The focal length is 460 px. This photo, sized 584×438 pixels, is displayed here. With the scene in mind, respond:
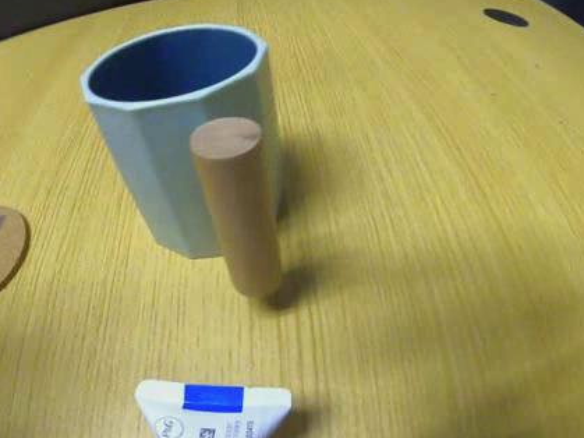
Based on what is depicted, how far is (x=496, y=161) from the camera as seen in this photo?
0.25m

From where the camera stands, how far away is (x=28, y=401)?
6.39 inches

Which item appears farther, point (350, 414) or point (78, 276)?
point (78, 276)

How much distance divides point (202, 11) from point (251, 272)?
16.45 inches

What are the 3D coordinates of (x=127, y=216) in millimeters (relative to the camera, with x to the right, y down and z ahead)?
(-92, -3, 240)

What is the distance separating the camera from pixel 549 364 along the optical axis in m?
0.17

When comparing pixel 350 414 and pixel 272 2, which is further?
pixel 272 2

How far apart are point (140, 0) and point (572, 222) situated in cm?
58.1

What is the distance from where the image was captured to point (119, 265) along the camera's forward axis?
0.21 metres

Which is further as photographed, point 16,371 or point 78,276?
point 78,276

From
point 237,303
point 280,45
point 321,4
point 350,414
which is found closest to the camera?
point 350,414

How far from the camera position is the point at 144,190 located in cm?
18.5

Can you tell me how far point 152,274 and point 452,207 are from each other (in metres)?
0.16

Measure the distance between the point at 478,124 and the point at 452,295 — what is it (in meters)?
0.15

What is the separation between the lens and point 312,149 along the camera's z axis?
264 millimetres

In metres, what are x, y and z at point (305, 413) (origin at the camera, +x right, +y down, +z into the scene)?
(0.008, 0.085, 0.159)

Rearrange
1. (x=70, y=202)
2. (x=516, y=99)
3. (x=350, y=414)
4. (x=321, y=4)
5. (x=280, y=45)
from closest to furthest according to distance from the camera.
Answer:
1. (x=350, y=414)
2. (x=70, y=202)
3. (x=516, y=99)
4. (x=280, y=45)
5. (x=321, y=4)

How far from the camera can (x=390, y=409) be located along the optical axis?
158 millimetres

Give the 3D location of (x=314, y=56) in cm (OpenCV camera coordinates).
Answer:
(2.3, -15.3, 34.9)

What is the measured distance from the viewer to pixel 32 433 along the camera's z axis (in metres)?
0.15

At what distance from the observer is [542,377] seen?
0.529 feet

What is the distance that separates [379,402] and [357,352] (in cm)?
2.6
